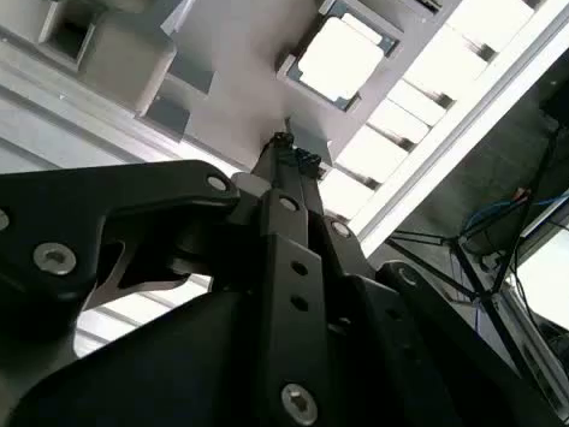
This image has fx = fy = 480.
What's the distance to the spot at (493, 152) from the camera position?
1.335 meters
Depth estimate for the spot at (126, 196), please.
0.093 meters
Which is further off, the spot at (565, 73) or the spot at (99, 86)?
the spot at (565, 73)
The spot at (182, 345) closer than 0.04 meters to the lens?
no
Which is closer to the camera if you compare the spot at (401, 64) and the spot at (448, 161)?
the spot at (401, 64)
